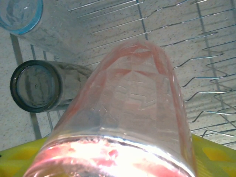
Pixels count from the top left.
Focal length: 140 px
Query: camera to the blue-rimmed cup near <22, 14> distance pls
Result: It's 15.9 centimeters away.
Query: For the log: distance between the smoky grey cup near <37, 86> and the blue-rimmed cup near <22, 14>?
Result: I get 8.2 centimeters.
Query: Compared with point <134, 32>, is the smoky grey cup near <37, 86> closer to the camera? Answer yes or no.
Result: yes
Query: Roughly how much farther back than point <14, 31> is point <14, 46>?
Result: Around 17.3 centimeters deeper.
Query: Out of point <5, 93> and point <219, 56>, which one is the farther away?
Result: Looks like point <5, 93>.
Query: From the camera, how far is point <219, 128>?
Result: Point <219, 128> sits about 29.6 centimeters away.
